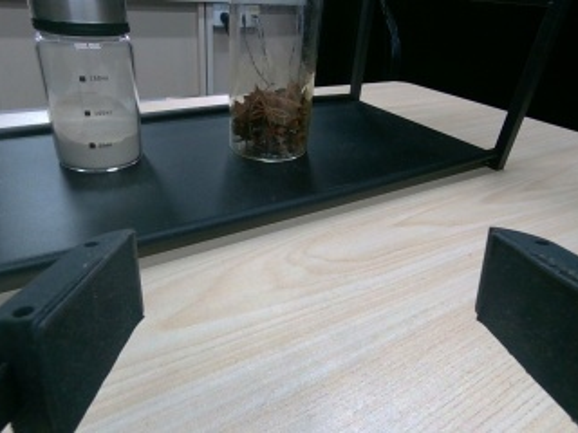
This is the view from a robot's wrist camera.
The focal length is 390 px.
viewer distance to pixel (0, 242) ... 19.3 cm
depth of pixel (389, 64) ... 143.3 cm
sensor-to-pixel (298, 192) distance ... 26.8 cm
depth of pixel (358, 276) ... 20.7 cm
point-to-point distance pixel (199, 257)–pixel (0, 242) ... 10.0 cm
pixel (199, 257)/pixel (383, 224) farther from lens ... Pixel (383, 224)
